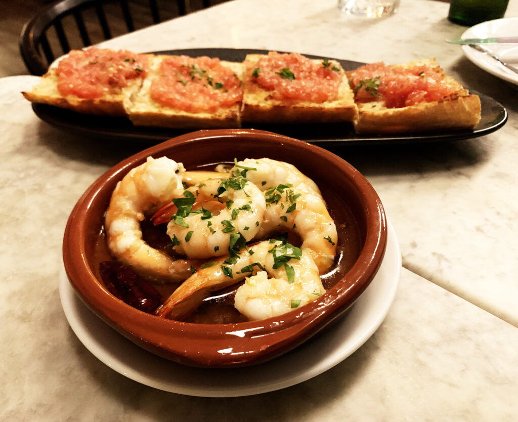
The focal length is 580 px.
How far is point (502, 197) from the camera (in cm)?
35.7
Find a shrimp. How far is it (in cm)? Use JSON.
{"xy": [255, 290], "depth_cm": 23.9}
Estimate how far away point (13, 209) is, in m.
0.360
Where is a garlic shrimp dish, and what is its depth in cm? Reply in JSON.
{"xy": [224, 239], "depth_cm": 26.4}
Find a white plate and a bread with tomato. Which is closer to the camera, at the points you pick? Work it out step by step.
White plate: at (241, 377), depth ≈ 23.8 cm
Bread with tomato: at (411, 99), depth ≈ 38.9 cm
Depths: 23.8 < 38.9
Answer: white plate
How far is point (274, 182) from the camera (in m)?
0.293
